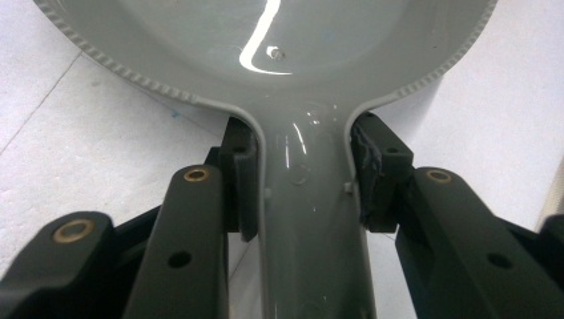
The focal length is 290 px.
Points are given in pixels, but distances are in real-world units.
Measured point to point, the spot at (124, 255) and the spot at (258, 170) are 0.038 m apart.
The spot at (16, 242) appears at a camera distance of 0.095 m.
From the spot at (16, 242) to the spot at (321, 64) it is 0.122 m.
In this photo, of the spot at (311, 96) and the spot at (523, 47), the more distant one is the spot at (523, 47).
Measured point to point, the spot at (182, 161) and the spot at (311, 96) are 0.053 m apart.
